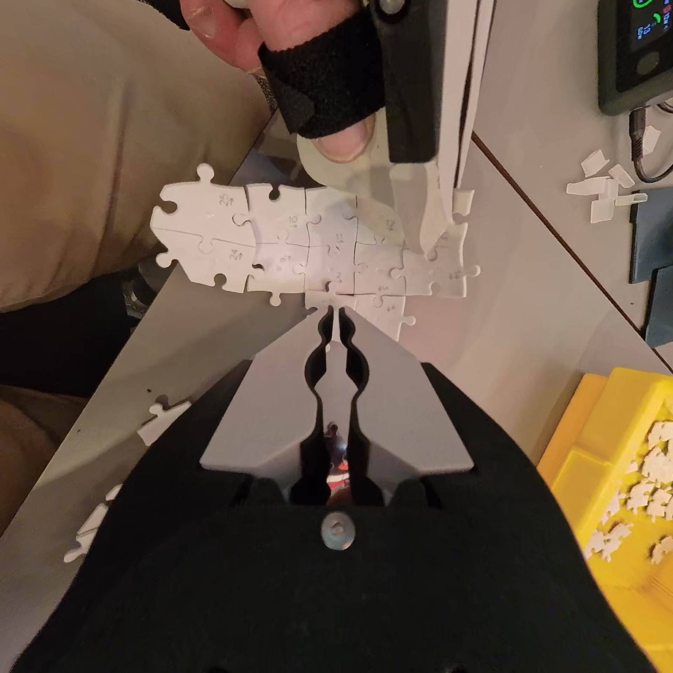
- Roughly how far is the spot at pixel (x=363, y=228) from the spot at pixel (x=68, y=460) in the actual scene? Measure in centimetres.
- The segment joining the spot at pixel (x=363, y=228) and the spot at pixel (x=68, y=460) has a length of 18.8 cm.
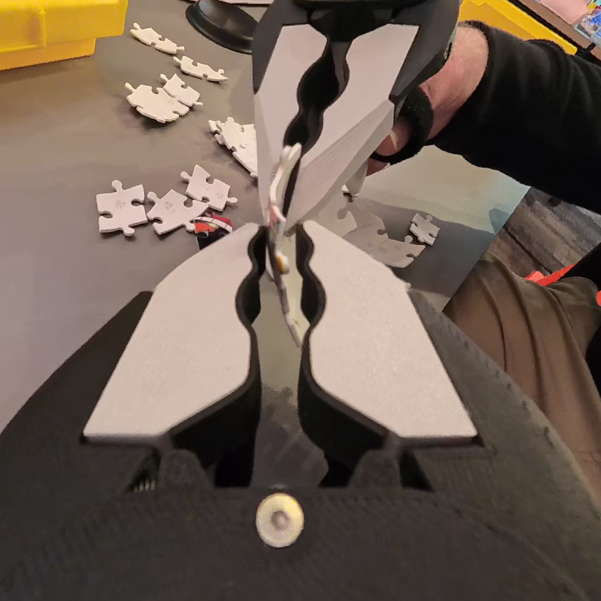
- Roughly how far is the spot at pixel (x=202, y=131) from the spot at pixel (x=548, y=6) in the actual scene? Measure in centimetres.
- The segment joining the spot at pixel (x=202, y=131) and the spot at pixel (x=548, y=6) has a length of 213.9 cm.
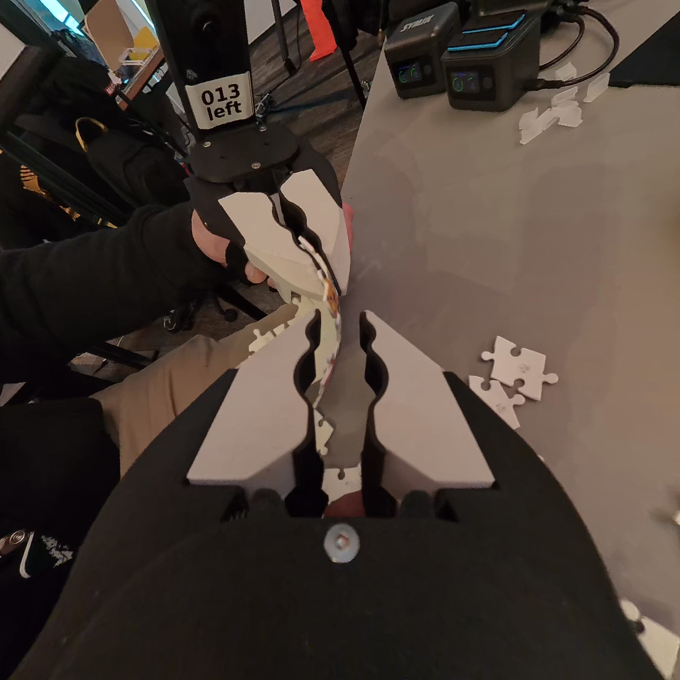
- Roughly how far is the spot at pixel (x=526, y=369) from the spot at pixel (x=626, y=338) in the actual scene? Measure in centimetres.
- The segment joining the spot at pixel (x=526, y=369) and the spot at pixel (x=626, y=338) has a length of 4.9 cm.
